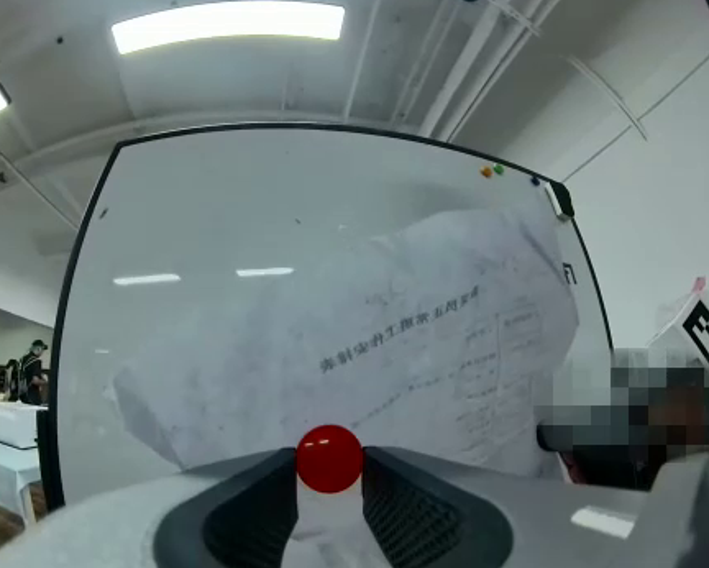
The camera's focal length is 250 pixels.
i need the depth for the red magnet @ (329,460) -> around 8.7 cm
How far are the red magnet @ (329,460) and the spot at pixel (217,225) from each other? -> around 40.0 cm
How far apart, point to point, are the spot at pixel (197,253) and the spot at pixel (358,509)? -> around 45.4 cm
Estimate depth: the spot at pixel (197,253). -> around 35.0 cm
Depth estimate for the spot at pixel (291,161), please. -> around 46.0 cm
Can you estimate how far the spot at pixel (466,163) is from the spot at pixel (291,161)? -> around 41.9 cm
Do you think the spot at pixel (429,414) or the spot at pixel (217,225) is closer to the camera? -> the spot at pixel (429,414)
